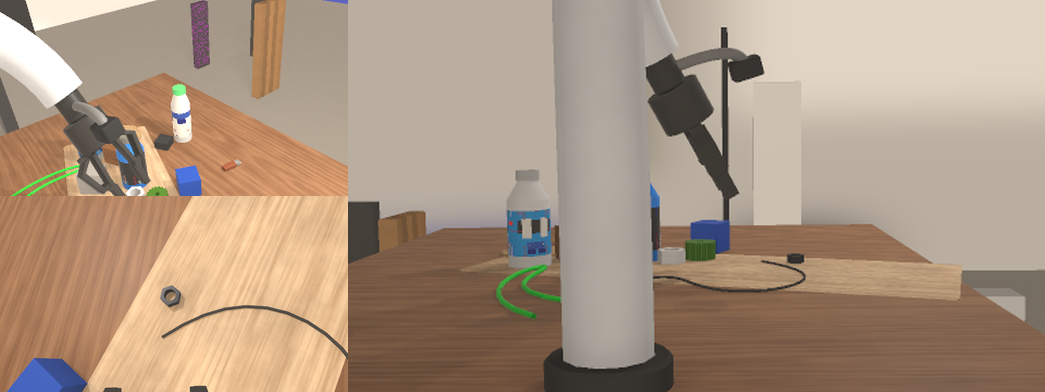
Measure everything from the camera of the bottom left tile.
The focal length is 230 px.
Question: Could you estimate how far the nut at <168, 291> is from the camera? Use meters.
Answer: 0.242 m

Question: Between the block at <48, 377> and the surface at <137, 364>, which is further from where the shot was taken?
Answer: the surface at <137, 364>

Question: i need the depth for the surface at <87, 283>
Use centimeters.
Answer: 27.0 cm

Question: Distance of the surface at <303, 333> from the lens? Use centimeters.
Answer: 21.3 cm

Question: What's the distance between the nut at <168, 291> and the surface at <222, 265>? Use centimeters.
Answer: 6.6 cm

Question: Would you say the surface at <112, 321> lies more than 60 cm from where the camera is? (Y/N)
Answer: N

